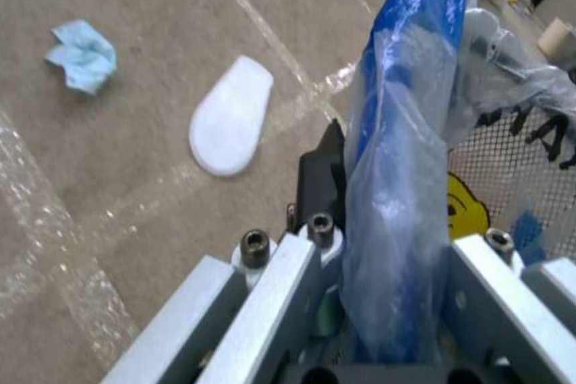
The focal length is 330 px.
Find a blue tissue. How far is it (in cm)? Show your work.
Position in the image: (85, 55)
Edges: (54, 34), (106, 79)
Size in the image = √((106 − 54)² + (79 − 34)²) = 69 px
Physical size ≈ 10.7 cm
Distance = focal length × physical size / size in the image = 330 × 10.7 / 69 = 51.2 cm
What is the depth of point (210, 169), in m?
0.519
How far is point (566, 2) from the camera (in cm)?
479.4
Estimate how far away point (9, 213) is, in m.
0.360
